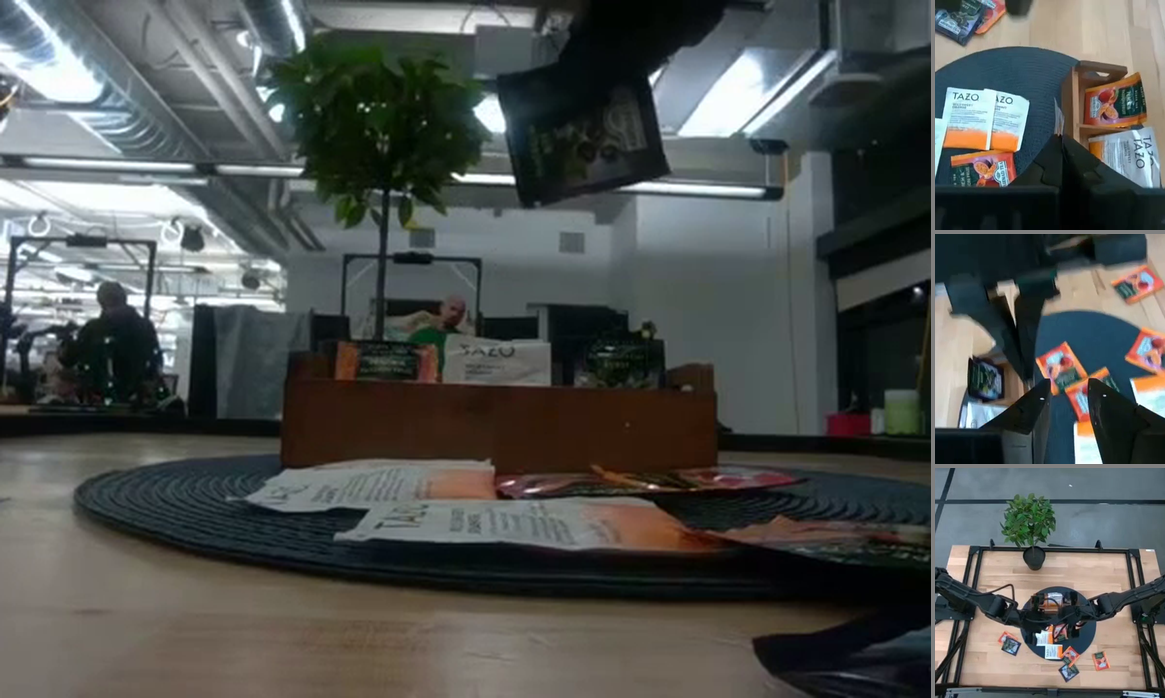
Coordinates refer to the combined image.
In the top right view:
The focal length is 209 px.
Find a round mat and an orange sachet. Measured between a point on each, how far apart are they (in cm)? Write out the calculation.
Round mat: at (962, 76), depth ≈ 29.0 cm
Orange sachet: at (1114, 101), depth ≈ 27.2 cm
Gap across the image ≈ 20.9 cm
Depth gap = 29.0 − 27.2 = 1.8 cm
Straight-line distance = √(gap across the image² + depth gap²) = √(20.9² + 1.8²) = 21.0 cm
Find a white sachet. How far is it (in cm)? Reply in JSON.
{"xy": [1125, 153], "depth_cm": 24.2}
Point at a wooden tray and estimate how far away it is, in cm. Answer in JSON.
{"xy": [1074, 96], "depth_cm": 26.4}
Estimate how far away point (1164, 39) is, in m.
0.400
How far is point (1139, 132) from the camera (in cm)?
23.8
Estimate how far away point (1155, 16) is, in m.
0.415
